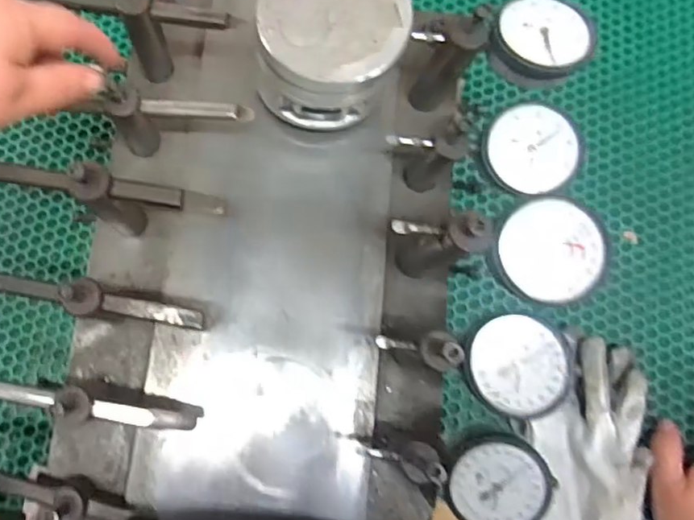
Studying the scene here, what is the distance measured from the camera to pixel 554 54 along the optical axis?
350 mm

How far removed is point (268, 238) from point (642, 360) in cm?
38.0

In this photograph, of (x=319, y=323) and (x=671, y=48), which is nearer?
(x=319, y=323)

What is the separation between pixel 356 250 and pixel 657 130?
0.393 m

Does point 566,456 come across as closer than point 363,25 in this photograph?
No

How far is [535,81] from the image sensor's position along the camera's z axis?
0.358m

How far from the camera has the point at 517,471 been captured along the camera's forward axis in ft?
1.177

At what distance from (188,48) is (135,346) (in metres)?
0.229

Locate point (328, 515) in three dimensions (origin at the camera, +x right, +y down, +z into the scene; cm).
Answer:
(-1.7, 15.6, 38.5)

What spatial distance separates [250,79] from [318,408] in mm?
235

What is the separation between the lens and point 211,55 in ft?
1.357

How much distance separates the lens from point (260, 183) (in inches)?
16.19

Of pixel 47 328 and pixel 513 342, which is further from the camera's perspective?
pixel 47 328

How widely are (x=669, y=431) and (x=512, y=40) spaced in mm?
386

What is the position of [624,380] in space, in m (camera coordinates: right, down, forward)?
(0.225, 0.098, 0.576)

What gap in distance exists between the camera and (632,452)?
1.762 ft

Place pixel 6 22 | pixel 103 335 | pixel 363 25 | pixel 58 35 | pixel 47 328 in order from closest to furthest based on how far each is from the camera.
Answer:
pixel 6 22 → pixel 58 35 → pixel 363 25 → pixel 103 335 → pixel 47 328

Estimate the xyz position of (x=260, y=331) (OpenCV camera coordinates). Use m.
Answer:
(-0.061, 0.047, 0.395)

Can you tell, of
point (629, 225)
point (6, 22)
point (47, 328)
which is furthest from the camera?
point (629, 225)

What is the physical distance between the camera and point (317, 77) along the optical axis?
325 mm

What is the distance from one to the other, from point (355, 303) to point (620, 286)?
0.312m

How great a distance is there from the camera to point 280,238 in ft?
1.333

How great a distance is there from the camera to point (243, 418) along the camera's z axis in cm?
38.4
